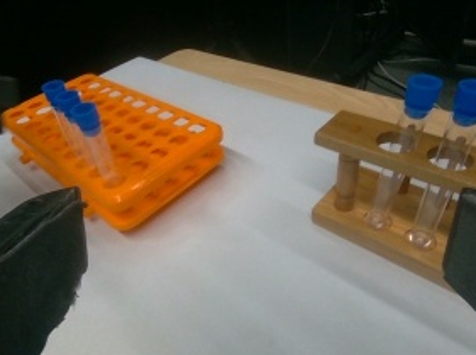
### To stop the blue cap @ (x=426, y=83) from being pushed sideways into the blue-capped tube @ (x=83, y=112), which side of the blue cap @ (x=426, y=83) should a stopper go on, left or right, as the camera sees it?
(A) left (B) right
A

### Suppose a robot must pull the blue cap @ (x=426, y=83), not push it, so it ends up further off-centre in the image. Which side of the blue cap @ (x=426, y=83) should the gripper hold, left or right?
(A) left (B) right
B

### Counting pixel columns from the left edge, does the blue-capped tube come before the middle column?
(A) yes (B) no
A

